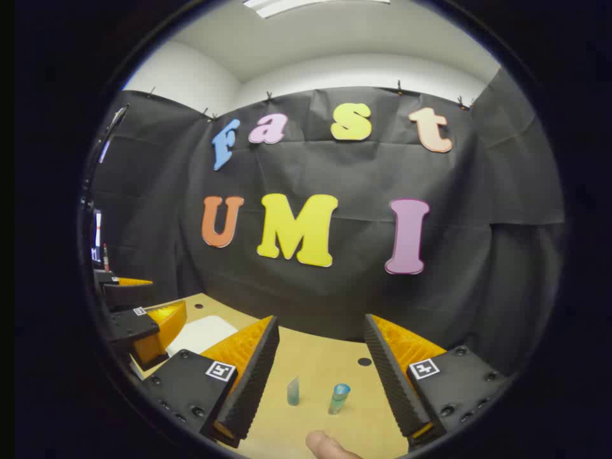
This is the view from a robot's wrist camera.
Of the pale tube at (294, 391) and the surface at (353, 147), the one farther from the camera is the surface at (353, 147).
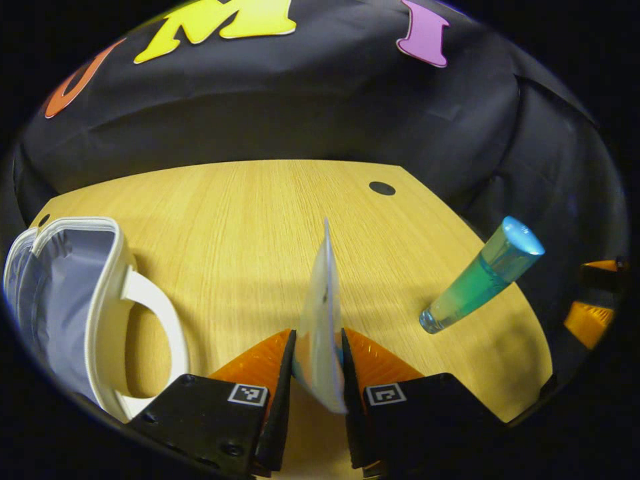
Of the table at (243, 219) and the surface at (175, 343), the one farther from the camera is the table at (243, 219).
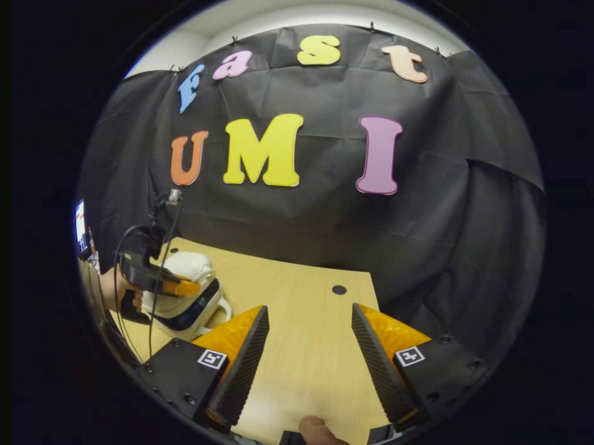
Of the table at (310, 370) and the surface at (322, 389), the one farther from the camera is the table at (310, 370).
